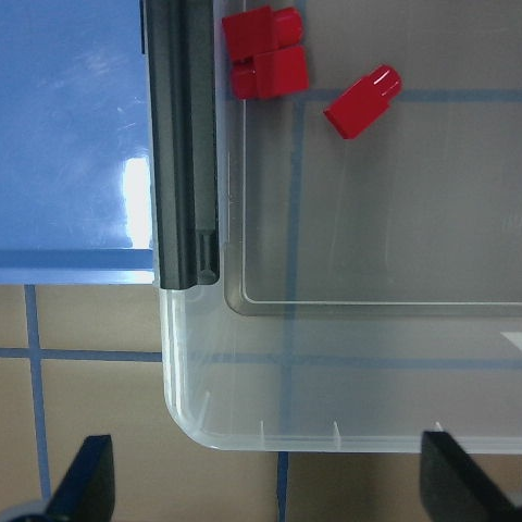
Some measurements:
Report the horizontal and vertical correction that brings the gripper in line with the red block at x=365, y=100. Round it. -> 9 cm to the right / 15 cm up
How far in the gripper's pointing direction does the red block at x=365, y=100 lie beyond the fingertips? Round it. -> 24 cm
